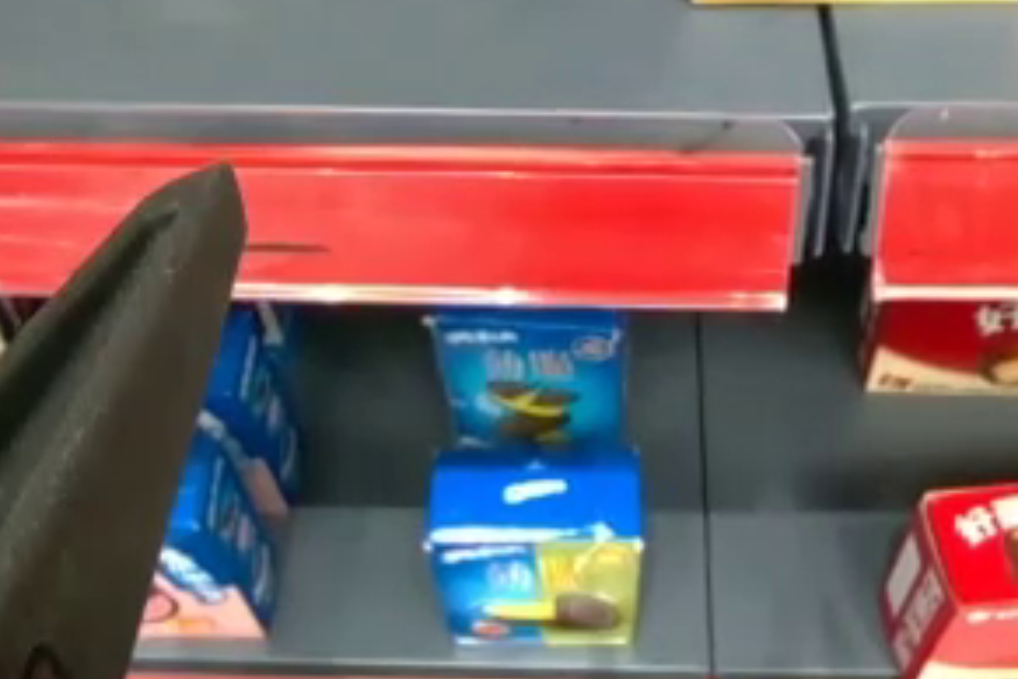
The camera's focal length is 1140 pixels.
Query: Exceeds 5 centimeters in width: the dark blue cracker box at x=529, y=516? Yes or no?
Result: yes
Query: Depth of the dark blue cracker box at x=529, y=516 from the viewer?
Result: approximately 51.0 centimeters
